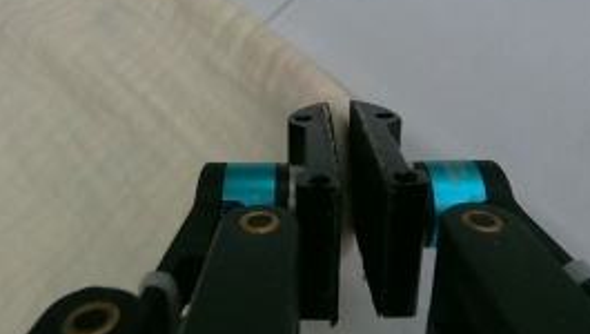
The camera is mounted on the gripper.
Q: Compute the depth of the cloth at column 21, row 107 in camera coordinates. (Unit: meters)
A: Approx. 0.163 meters
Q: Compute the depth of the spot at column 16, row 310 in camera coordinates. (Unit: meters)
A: Approx. 0.138 meters
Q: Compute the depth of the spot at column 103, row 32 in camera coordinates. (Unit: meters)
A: Approx. 0.168 meters
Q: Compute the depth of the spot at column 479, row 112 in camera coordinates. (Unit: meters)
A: Approx. 0.132 meters
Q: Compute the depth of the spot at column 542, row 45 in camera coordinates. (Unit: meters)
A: Approx. 0.135 meters
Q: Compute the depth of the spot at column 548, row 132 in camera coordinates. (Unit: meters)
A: Approx. 0.127 meters
